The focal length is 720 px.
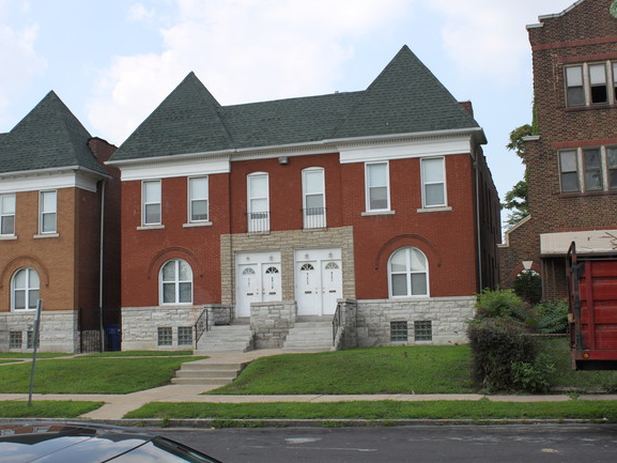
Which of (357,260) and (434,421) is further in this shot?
(357,260)

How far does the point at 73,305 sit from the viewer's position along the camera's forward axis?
97.4 ft

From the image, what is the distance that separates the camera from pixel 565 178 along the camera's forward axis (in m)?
26.1

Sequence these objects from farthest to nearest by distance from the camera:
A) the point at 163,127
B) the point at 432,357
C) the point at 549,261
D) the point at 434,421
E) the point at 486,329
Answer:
the point at 163,127
the point at 549,261
the point at 432,357
the point at 486,329
the point at 434,421

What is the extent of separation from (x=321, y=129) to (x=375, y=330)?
8.16 metres

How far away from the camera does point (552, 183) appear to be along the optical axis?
26.0m

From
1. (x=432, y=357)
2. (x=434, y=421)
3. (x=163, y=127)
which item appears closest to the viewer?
(x=434, y=421)

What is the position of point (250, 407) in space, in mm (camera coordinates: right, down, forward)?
(-1139, 3478, 14198)

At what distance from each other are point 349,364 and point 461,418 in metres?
5.90

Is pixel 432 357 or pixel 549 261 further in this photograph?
pixel 549 261

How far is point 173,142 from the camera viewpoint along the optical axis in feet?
96.8

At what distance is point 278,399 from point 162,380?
15.8 feet

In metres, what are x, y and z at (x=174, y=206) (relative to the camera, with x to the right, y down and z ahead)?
(-5.41, -1.00, 29.12)

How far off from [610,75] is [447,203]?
726cm

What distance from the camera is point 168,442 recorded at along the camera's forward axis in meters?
4.03

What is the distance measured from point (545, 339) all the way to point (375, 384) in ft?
16.9

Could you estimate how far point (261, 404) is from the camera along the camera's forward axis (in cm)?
1458

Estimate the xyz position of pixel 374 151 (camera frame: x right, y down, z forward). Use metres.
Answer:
(2.48, -3.00, 26.99)

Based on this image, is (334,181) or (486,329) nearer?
(486,329)

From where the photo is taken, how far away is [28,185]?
3094 centimetres

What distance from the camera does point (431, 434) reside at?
38.6 feet

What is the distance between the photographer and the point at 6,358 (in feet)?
87.7

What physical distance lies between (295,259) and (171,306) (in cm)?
537
